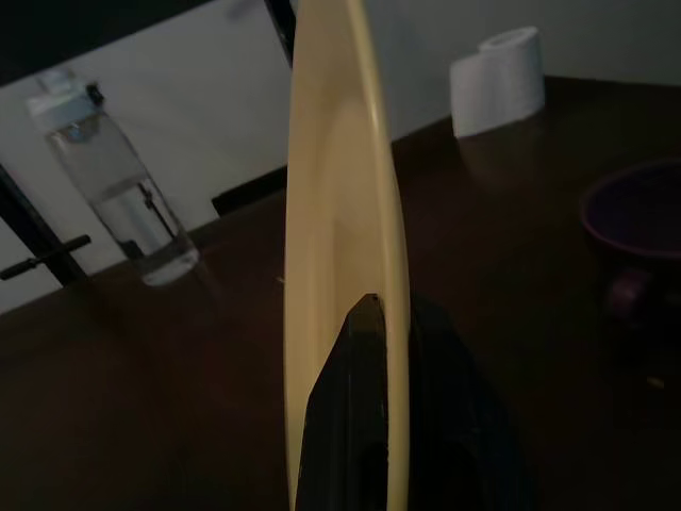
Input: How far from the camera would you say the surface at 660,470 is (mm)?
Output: Approximately 175 mm.
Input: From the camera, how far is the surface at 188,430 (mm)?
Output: Approximately 290 mm.
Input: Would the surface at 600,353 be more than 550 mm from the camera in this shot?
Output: No.
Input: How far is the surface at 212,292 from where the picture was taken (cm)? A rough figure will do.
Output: Approximately 45 cm.
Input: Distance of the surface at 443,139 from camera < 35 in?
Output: Yes.
